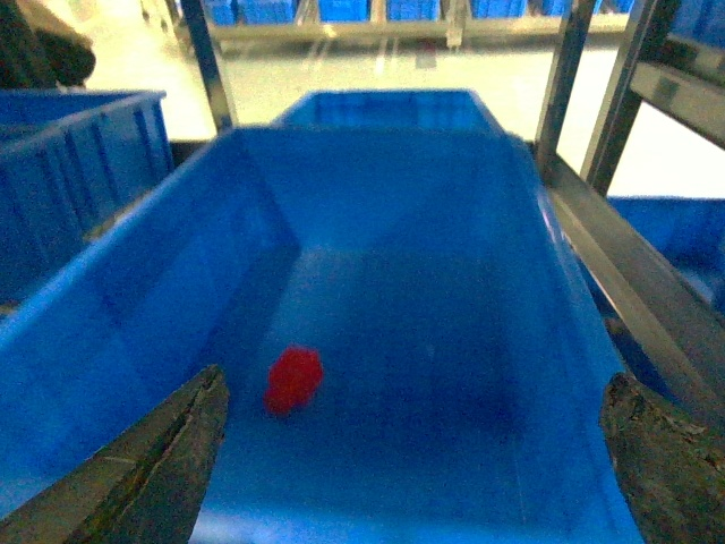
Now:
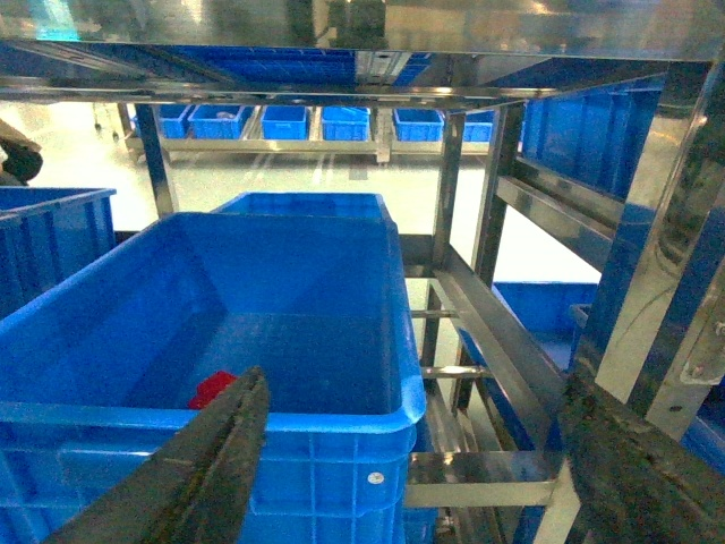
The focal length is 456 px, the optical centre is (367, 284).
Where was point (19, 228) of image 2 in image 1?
[64, 145]
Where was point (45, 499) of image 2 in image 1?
out of view
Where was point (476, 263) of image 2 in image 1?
[588, 176]
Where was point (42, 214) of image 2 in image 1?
[87, 127]
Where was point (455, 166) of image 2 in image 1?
[576, 50]
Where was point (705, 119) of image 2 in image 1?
out of view
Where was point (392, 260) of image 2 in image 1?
[533, 197]
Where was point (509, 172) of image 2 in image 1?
[654, 56]
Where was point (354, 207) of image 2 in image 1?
[440, 109]
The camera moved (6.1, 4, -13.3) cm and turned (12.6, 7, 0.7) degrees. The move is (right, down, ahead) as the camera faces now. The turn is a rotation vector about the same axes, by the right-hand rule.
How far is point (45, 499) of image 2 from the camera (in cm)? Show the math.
In image 1: out of view, so can't triangulate
Depth ≈ 27.7 cm
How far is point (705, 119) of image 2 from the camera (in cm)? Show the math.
In image 1: out of view, so can't triangulate
Depth ≈ 26.3 cm
